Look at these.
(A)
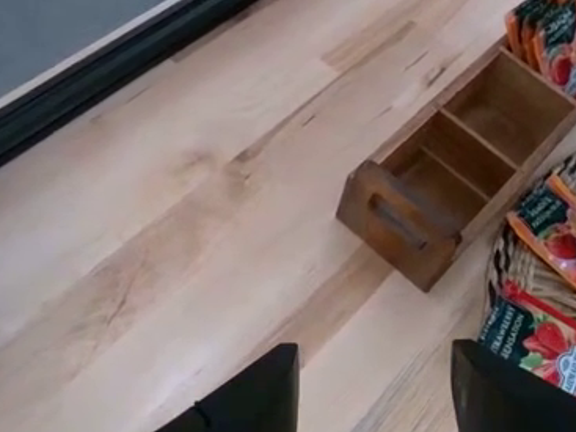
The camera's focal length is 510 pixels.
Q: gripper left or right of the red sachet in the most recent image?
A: left
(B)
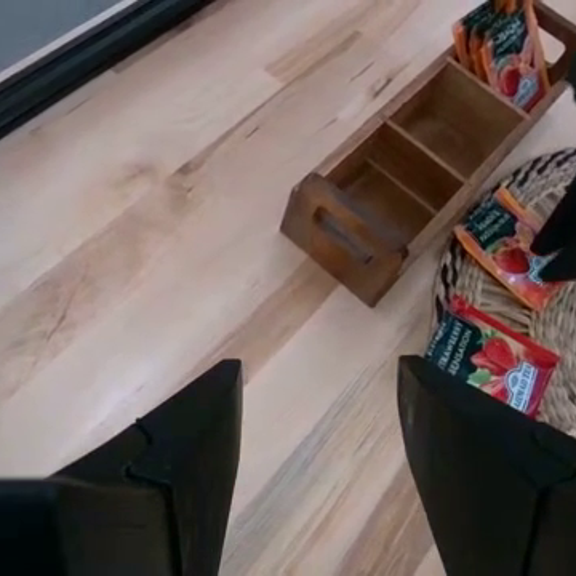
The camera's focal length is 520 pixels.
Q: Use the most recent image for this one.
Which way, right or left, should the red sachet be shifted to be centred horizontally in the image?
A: left
